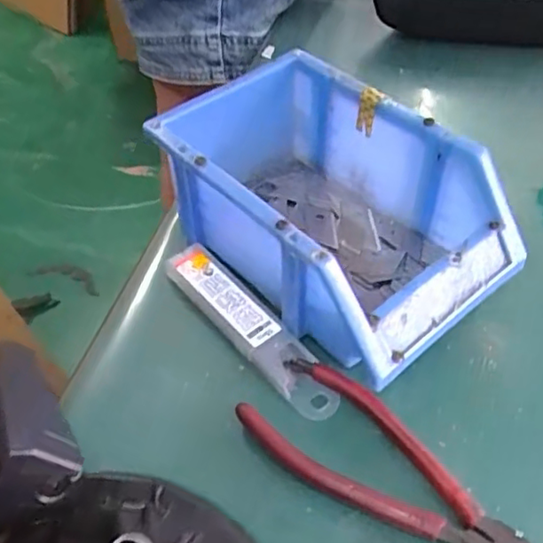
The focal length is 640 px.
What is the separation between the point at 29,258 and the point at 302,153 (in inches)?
45.04

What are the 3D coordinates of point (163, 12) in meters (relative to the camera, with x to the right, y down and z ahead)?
(-0.099, -0.238, 0.585)

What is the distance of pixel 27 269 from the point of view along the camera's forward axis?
1418 millimetres

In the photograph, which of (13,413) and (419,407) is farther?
(419,407)

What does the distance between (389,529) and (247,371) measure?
103 mm

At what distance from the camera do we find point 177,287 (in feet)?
1.207

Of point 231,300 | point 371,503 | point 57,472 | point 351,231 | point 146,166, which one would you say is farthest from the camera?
point 146,166

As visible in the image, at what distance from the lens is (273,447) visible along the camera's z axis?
0.961 feet

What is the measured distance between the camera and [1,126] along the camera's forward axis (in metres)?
1.812

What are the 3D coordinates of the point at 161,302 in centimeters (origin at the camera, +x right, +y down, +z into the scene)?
(-6.6, 1.8, 37.8)

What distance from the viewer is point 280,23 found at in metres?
0.587

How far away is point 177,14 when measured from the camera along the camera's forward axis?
1.886ft

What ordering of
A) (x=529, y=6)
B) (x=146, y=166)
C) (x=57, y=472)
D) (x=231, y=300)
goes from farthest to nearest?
(x=146, y=166)
(x=529, y=6)
(x=231, y=300)
(x=57, y=472)

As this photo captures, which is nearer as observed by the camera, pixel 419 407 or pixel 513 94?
pixel 419 407

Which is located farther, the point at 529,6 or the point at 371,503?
the point at 529,6

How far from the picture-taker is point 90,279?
135.1 centimetres

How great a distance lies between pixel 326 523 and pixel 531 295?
0.175 metres

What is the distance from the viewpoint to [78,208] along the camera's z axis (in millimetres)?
1488

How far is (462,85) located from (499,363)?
1.003ft

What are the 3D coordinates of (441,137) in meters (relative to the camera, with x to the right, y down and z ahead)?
(0.089, -0.070, 0.335)

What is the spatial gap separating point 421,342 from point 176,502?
139 millimetres

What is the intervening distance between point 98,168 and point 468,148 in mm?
1363

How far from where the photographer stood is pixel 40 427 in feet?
0.756
